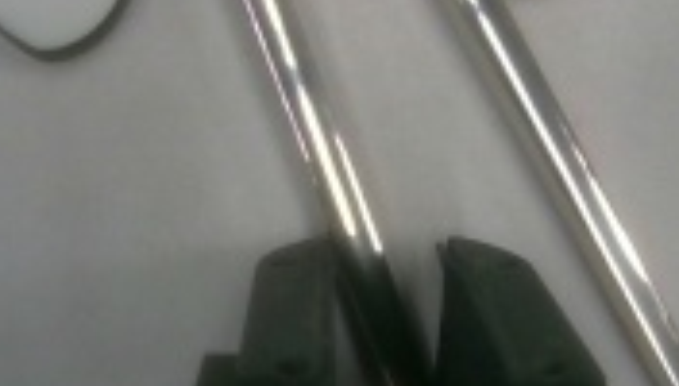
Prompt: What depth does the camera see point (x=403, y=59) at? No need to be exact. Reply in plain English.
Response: Point (x=403, y=59) sits about 4 in away.

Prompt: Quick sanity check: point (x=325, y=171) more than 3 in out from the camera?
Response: Yes.

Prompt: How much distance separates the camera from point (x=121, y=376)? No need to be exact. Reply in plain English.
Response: I'd say 4 in.

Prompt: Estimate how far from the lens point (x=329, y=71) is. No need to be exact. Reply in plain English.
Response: Approximately 4 in.

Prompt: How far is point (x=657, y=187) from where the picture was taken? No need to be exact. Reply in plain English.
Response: Approximately 4 in.

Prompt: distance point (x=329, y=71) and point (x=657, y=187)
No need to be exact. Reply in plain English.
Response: Roughly 2 in in a straight line.

